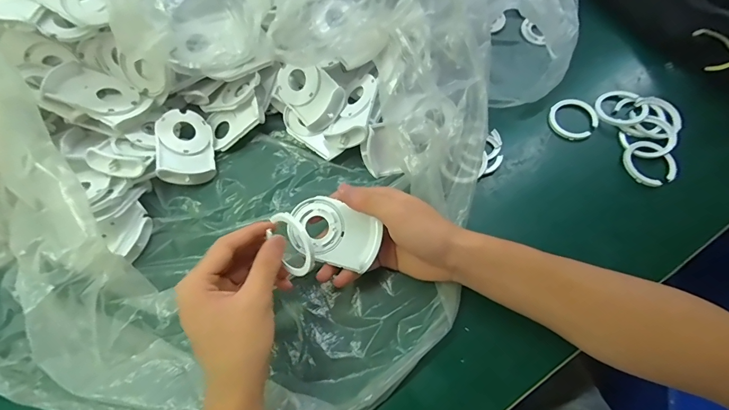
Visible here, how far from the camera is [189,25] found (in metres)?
0.415

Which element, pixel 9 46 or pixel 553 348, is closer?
pixel 553 348

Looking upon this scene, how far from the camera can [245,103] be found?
1.392 ft

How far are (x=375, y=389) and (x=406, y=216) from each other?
14.5 centimetres

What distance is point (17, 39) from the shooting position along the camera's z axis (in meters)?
0.394

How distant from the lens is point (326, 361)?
335 millimetres

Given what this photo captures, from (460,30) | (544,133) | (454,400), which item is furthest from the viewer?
(544,133)

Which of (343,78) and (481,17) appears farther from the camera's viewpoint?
(343,78)

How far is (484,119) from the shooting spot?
0.395 meters

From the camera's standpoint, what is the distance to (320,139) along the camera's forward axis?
424 mm

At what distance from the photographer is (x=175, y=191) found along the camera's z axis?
1.371 feet

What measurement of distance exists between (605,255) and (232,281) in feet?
1.182

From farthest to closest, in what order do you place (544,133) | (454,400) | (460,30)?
(544,133) → (460,30) → (454,400)

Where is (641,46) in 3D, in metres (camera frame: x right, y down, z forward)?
(0.345, -0.197, 0.467)

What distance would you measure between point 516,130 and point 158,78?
1.317 feet

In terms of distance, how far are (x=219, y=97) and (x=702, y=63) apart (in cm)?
54.2

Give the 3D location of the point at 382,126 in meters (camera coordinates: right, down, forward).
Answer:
(0.019, -0.080, 0.382)

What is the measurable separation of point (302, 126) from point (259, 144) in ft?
0.185

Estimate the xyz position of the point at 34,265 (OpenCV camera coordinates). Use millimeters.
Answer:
(-272, 50, 309)

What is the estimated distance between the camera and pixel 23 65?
1.302ft

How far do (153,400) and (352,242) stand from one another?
0.687 feet

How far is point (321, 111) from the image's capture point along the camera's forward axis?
405 mm

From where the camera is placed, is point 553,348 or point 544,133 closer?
point 553,348
